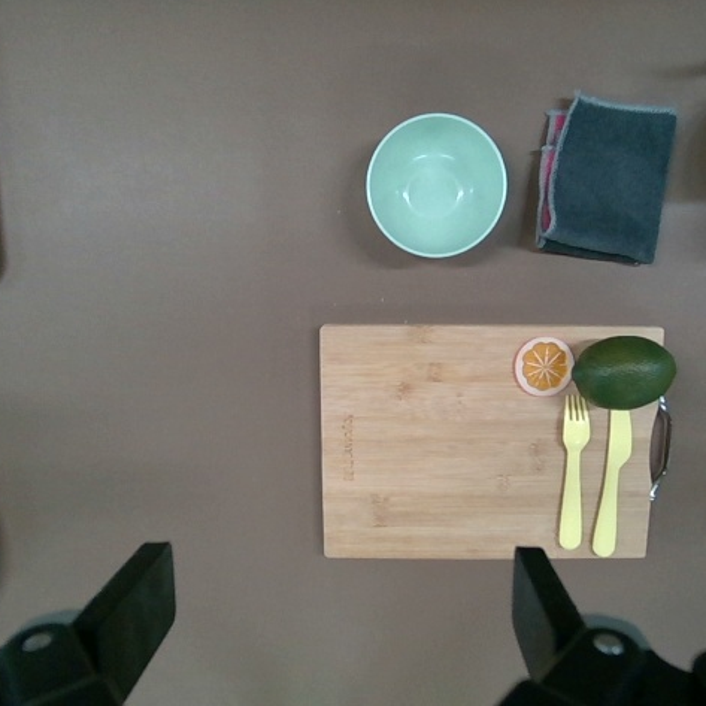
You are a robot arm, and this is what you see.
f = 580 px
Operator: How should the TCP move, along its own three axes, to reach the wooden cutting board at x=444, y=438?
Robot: right: 7.0 centimetres, down: 7.3 centimetres, forward: 39.7 centimetres
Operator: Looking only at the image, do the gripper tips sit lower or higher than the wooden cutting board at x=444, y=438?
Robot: lower
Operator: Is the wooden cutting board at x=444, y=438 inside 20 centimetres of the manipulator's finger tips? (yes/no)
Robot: no
